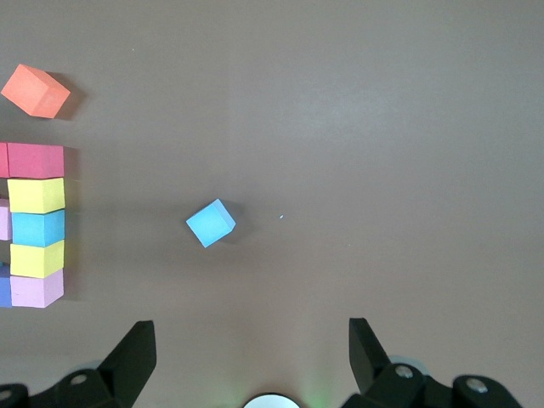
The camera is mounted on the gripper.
How far into the scene is the orange cube located at (31,88), counting from the camera (millimetres)? Digits only. 553
Measure the width of the blue block located at (212,223) from the image. [millimetres] Digits only. 70
